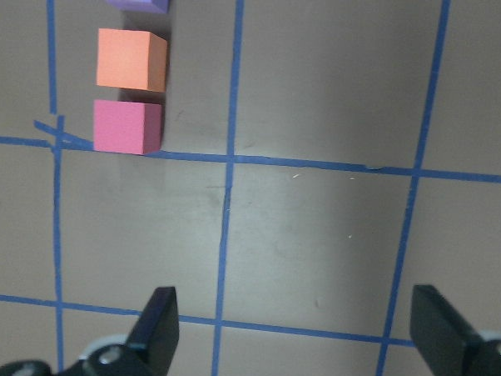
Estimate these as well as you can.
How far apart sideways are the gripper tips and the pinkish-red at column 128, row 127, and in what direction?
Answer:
To be in line with the pinkish-red at column 128, row 127, the fingertips should slide 177 millimeters to the left.
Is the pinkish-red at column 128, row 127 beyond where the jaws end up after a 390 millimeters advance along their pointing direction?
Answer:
No
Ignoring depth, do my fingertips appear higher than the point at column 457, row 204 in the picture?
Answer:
No.
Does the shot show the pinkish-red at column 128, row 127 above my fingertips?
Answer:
Yes.
